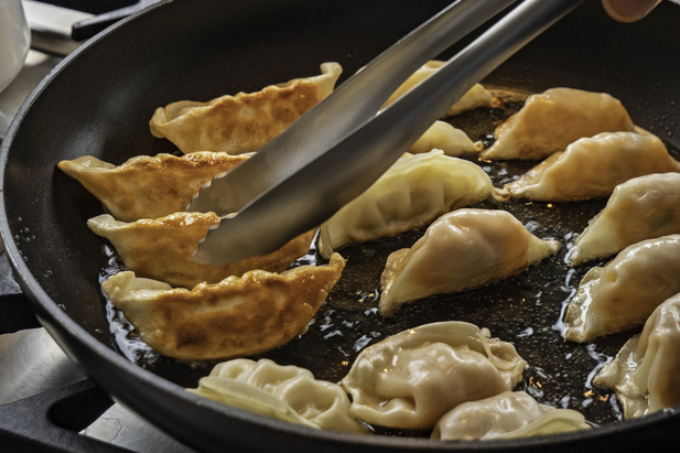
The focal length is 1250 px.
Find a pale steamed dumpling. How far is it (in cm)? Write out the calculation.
Location: (429, 373)
Edge pixels: (349, 392), (517, 353)
Size in the image = √((517 − 349)² + (392 − 353)²) = 172 px
Physical size ≈ 5.8 cm
Distance = focal length × physical size ÷ size in the image = 1250 × 5.8 ÷ 172 = 42.2 cm
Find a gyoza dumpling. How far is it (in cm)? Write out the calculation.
Location: (225, 310)
Edge pixels: (128, 319), (326, 297)
Size in the image = √((326 − 128)² + (319 − 297)²) = 199 px
Physical size ≈ 7.0 cm
Distance = focal length × physical size ÷ size in the image = 1250 × 7.0 ÷ 199 = 44.0 cm
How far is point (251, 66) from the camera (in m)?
0.56
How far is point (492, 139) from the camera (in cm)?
53.2
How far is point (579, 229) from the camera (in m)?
0.49
